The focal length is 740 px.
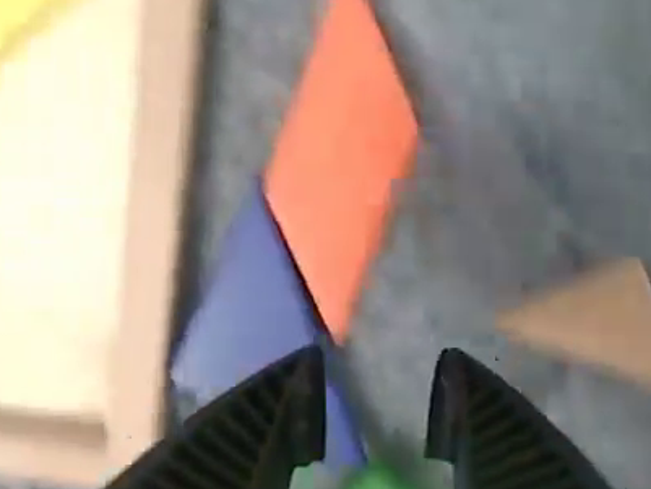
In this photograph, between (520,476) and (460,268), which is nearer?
(520,476)

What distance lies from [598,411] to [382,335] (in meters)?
0.05

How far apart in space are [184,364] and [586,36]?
112 millimetres

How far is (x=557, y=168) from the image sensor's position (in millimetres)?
159

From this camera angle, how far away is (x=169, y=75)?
0.483 feet

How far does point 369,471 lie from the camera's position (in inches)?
6.73

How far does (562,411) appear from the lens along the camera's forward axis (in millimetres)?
172

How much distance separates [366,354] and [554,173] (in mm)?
59

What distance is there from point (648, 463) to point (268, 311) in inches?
3.87

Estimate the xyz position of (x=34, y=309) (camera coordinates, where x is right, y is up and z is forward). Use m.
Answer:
(-0.063, -0.014, 0.165)

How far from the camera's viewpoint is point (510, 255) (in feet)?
0.54

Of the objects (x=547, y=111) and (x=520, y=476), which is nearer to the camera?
(x=520, y=476)

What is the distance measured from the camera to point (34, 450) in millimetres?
169

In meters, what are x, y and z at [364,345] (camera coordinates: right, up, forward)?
(0.009, -0.023, 0.169)

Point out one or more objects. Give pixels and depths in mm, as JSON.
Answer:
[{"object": "orange parallelogram", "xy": [341, 151], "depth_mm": 153}, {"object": "tan triangle", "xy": [607, 327], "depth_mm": 162}, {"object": "blue-purple triangle", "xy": [239, 320], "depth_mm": 163}]

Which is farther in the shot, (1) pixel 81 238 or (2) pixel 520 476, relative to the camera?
(1) pixel 81 238

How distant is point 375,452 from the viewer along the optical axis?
0.17 m

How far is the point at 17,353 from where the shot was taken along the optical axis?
16.6 centimetres
